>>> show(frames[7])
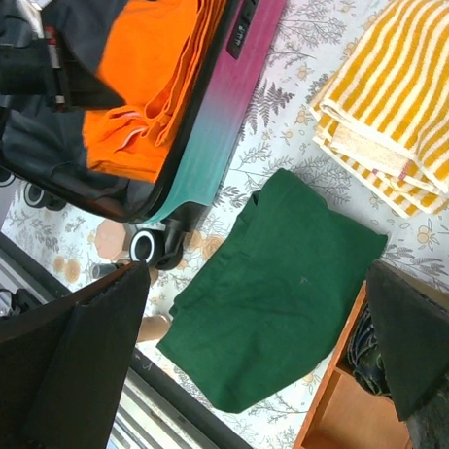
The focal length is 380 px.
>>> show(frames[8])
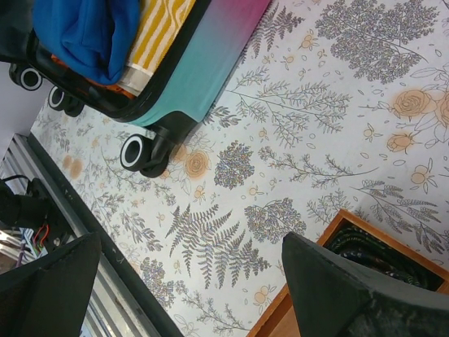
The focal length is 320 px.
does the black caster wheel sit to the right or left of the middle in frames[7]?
left
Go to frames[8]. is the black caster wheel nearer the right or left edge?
left
